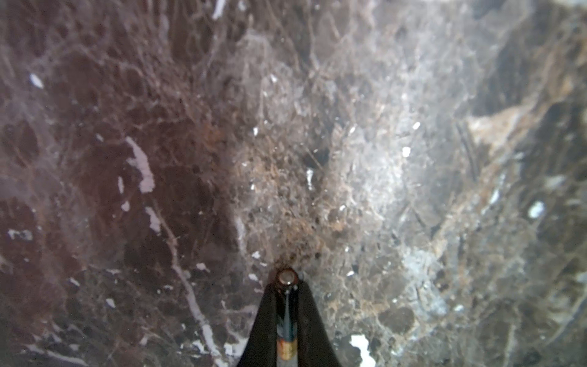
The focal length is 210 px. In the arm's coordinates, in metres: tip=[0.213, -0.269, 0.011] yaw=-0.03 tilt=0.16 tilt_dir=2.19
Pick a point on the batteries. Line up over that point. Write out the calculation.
Batteries: at (286, 277)
Spot straight below the gripper: (285, 296)
Offset right in the picture: about 0.001 m
Offset up in the picture: about 0.012 m
Picture right, in the arm's axes = (cos(yaw), sin(yaw)) = (cos(-0.03), sin(-0.03)) = (1.000, -0.030)
Picture up, in the arm's axes = (-sin(yaw), cos(yaw)) = (0.030, 1.000)
Move = offset right * picture right + offset up * picture up = 0.001 * (1.000, -0.030) + 0.012 * (0.030, 1.000) = (0.001, 0.012) m
New position = tip + move = (0.213, -0.269) + (0.001, 0.012) = (0.214, -0.257) m
Length of the move = sqrt(0.001^2 + 0.012^2) = 0.012 m
Lined up before moving (within 0.02 m)? 0.012 < 0.02, so yes
